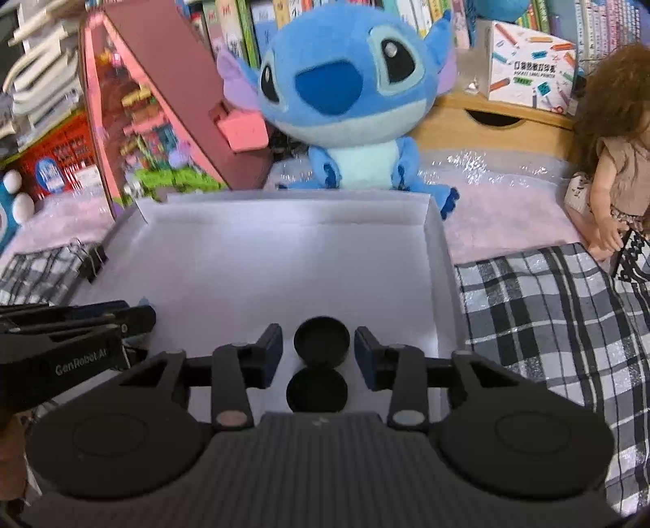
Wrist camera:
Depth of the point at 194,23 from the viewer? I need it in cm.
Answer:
Somewhere near 24.6 centimeters.
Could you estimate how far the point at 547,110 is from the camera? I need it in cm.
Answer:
Looks like 24.8 centimeters.
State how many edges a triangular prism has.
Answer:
A triangular prism has nine edges.
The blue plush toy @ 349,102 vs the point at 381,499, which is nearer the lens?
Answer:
The point at 381,499 is nearer.
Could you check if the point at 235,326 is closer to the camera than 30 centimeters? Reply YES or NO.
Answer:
YES.
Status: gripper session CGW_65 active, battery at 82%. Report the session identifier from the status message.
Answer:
The session identifier is CGW_65.
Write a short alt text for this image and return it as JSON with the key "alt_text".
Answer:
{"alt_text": "A robot gripper over a pale tray holding two black discs, with a plush toy, books and a doll behind it"}
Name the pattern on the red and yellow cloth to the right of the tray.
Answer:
It's black and white, in a checked pattern.
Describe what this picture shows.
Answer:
A black gripper reaches over a light-coloured tray with two round black objects in it, surrounded by a big-eared plush toy, a doll, books and checked fabric.
